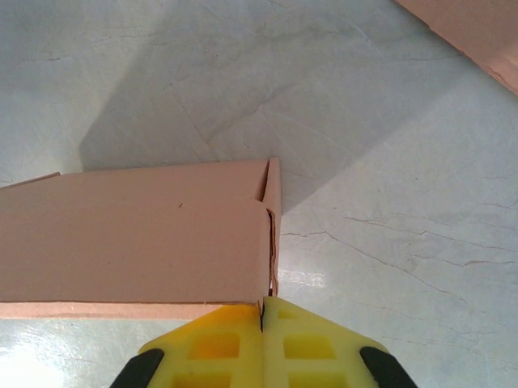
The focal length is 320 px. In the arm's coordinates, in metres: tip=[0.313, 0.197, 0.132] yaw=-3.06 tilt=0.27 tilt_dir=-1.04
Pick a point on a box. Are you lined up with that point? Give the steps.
Box: at (176, 242)
Where the gripper would land: (280, 209)
Offset right in the image ~ -0.024 m
Offset up in the image ~ 0.022 m, after correcting for the viewing angle (in raw pixels, the point is below the landing spot)
Image right, in the arm's axes = (cos(yaw), sin(yaw)) = (cos(-3.06), sin(-3.06)) = (-0.997, -0.082)
Image up, in the arm's axes = (-sin(yaw), cos(yaw)) = (0.082, -0.997)
Move = offset right * image right + offset up * image up = -0.024 * (-0.997, -0.082) + 0.022 * (0.082, -0.997) = (0.026, -0.020) m
Target = tip + move = (0.313, 0.197) + (0.026, -0.020) = (0.339, 0.177) m
Distance to move = sqrt(0.026**2 + (-0.020)**2) = 0.033 m
Lined up (within 0.02 m)? 0.033 >= 0.02, so no
